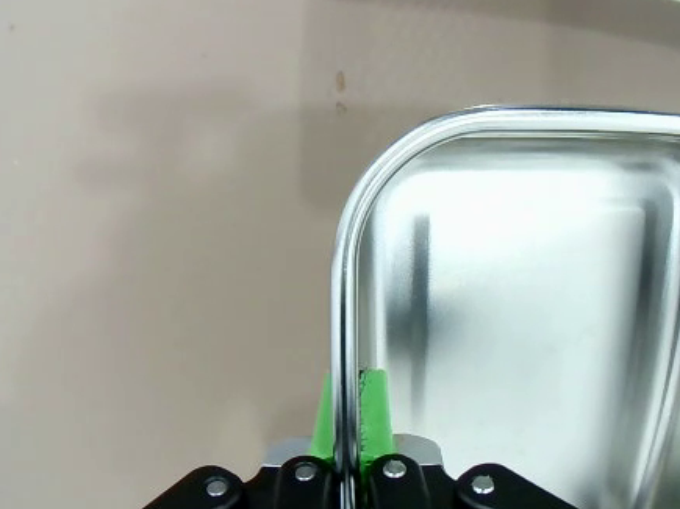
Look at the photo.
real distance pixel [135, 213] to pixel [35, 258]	0.066 m
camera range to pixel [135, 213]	0.288 m
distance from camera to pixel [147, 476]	0.307 m
